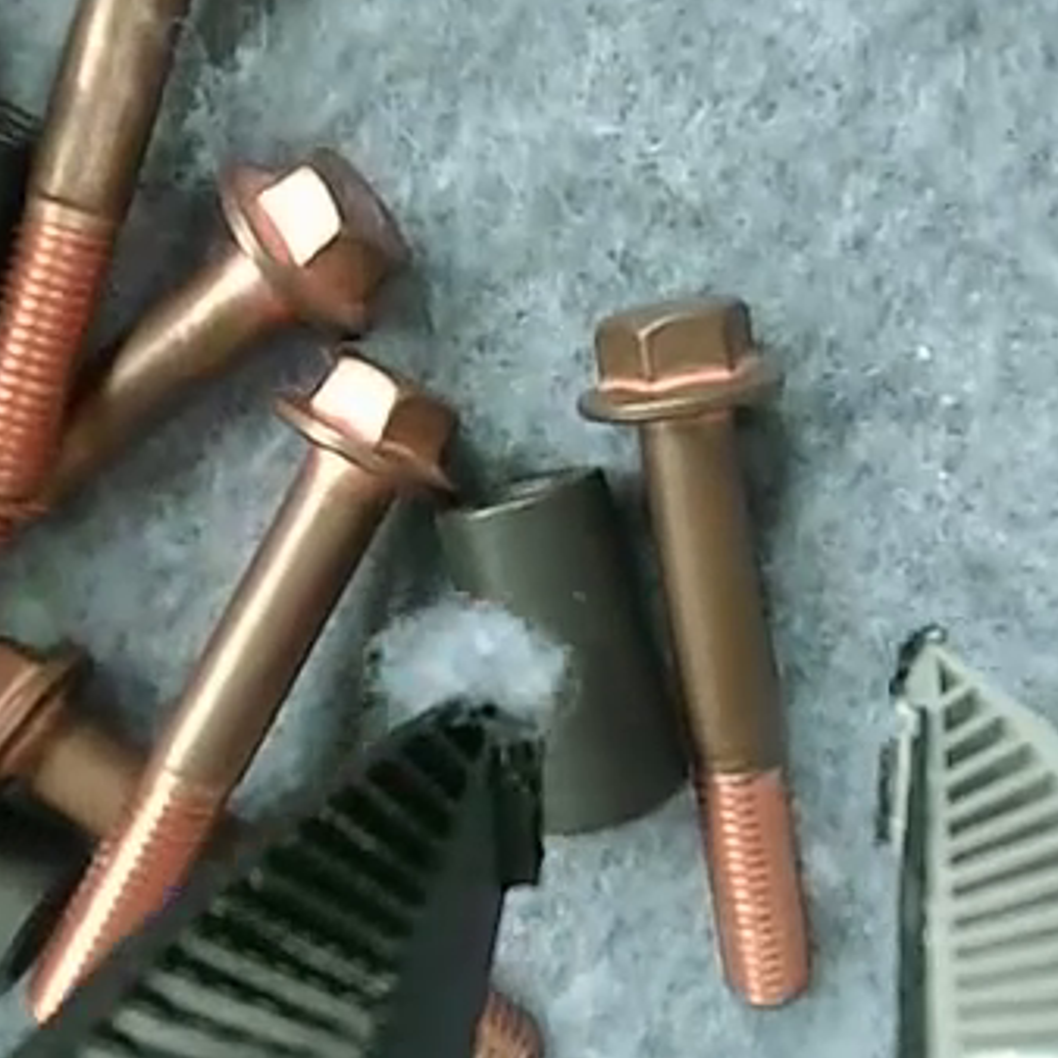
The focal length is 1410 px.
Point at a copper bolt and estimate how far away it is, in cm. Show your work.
Pixel: (693, 524)
Edges: (673, 300), (708, 869)
Size in pixels = √((708 − 673)² + (869 − 300)²) = 570 px
Actual size ≈ 6.0 cm
Depth = focal length × actual size / size in pixels = 1410 × 6.0 / 570 = 14.8 cm
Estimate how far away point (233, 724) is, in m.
0.142
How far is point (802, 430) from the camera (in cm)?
14.6
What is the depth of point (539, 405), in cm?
14.9
